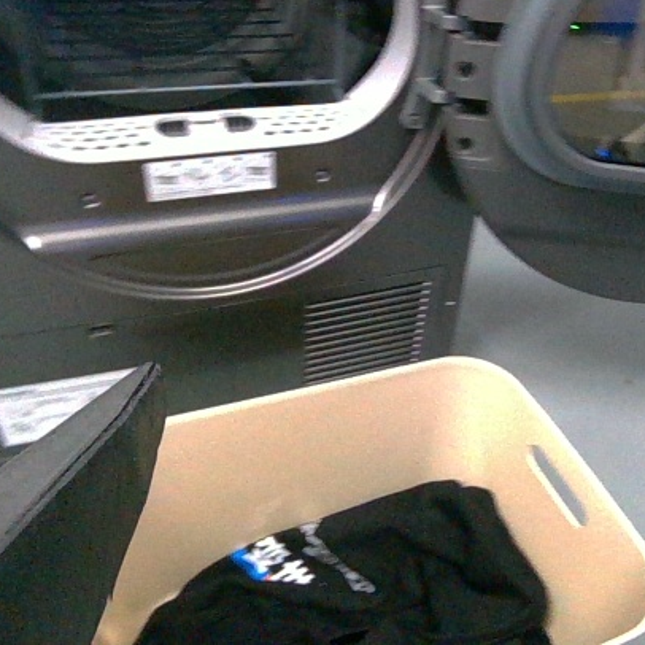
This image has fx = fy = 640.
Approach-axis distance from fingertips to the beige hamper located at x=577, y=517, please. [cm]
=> About 23.8 centimetres along the axis.
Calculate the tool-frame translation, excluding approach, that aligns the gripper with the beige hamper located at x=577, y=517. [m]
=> You'd move 0.153 metres to the right and 0.327 metres down.
